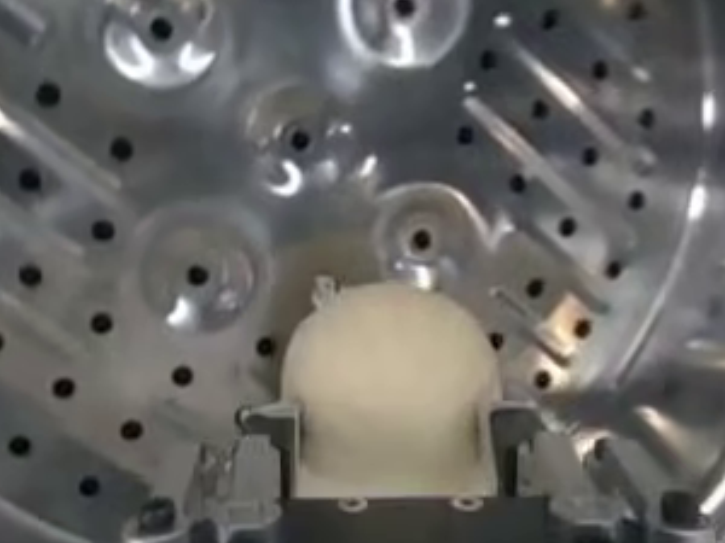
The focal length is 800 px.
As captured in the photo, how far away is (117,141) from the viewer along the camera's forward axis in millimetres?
221

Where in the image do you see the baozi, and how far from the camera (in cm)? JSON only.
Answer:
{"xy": [390, 387], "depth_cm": 22.9}

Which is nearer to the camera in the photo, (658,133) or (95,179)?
(95,179)

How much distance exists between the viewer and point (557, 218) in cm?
25.2

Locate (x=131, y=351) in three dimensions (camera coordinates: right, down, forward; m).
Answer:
(-0.066, 0.023, 0.231)

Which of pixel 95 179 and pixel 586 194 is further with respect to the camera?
pixel 586 194

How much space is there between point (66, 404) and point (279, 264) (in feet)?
0.237

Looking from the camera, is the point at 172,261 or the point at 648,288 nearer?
the point at 172,261

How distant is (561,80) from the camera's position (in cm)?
24.6

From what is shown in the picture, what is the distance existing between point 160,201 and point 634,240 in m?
0.147

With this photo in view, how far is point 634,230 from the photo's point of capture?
256mm

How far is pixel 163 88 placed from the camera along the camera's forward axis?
21.9cm

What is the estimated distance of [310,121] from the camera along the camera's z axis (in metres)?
0.231

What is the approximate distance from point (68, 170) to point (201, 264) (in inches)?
1.76

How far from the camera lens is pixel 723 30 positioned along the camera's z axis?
0.790ft

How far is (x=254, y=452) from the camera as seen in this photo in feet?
0.613

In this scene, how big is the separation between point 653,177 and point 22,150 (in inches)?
7.43

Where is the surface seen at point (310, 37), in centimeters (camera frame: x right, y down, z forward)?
(-1.5, -6.7, 22.6)
